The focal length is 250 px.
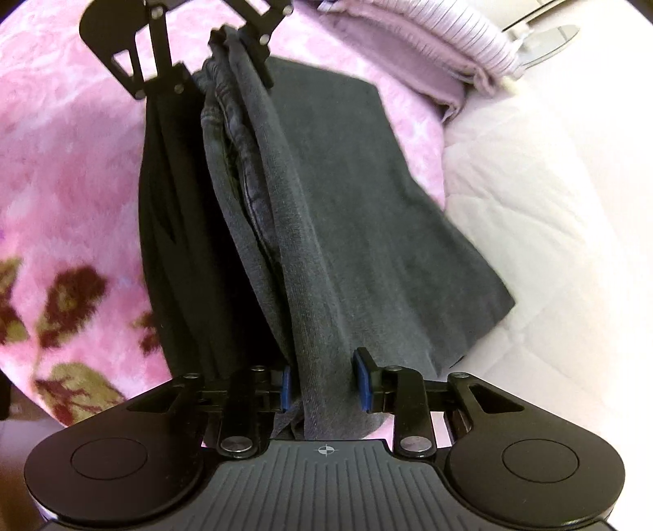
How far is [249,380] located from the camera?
3.38 inches

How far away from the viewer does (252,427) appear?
0.060 metres

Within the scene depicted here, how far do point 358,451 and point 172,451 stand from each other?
49 mm

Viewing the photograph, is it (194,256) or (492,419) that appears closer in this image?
(492,419)

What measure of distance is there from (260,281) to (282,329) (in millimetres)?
23

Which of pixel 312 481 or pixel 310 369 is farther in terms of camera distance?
pixel 310 369

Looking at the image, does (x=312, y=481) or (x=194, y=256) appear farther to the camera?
(x=194, y=256)

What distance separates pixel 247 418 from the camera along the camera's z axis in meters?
0.064

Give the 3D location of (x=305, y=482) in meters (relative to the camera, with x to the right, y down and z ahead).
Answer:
(-0.005, 0.046, 0.043)

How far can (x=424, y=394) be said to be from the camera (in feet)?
0.238

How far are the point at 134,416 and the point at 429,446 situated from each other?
85mm

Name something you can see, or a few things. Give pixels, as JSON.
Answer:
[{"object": "white quilt", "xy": [543, 196]}, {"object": "lilac garment", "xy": [412, 53]}]

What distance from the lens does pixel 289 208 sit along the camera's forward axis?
107mm

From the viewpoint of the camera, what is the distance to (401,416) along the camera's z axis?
62 millimetres

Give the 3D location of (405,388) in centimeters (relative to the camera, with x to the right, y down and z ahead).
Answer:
(2.8, 3.9, 7.8)

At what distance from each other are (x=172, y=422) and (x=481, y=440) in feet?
0.285

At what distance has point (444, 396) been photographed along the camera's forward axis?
0.252 feet

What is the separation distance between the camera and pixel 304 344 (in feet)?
0.352
